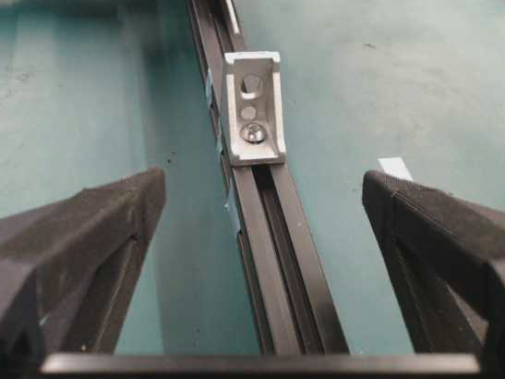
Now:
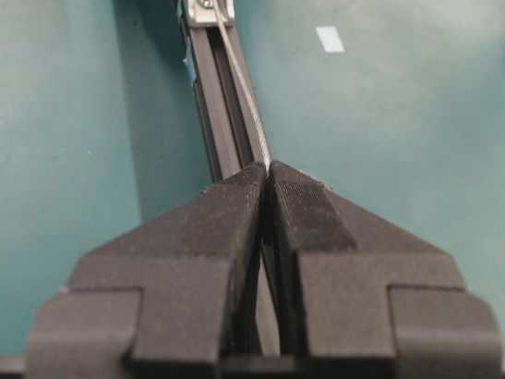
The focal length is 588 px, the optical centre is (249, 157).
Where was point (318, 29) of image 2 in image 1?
[381, 161]
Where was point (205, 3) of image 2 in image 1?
[250, 137]
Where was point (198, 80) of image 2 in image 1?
[242, 229]
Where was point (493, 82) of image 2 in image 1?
out of view
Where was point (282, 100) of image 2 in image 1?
[346, 248]
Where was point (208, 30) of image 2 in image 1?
[254, 168]
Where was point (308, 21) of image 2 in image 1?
[369, 153]
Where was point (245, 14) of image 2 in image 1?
[295, 146]
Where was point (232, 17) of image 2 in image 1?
[283, 152]
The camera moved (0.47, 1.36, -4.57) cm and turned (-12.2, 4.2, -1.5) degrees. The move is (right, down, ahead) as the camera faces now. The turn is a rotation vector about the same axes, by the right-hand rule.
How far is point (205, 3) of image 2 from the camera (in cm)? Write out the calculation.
Match in image 1: (250, 137)
Lens distortion: small
With the camera's turn undone = (250, 137) rotated by (12.2, -4.2, 1.5) degrees = (208, 8)
Disparity in y = 8 − 3 = 5 px, too small to triangulate
Depth by eye ≈ 24.4 cm
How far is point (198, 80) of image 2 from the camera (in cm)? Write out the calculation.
Match in image 1: (242, 229)
Lens distortion: small
With the camera's turn undone = (242, 229) rotated by (12.2, -4.2, 1.5) degrees = (198, 103)
Disparity in y = 103 − 80 = 23 px
Pixels from centre = 103 − 157 = -54 px
Depth = (focal length × move down − pixels from centre × move ahead) ÷ disparity = (588 × 1.36 − (-54) × (-4.57)) ÷ 23 = (799.68 − 246.78) ÷ 23 = 552.9 ÷ 23 = 24.0 cm
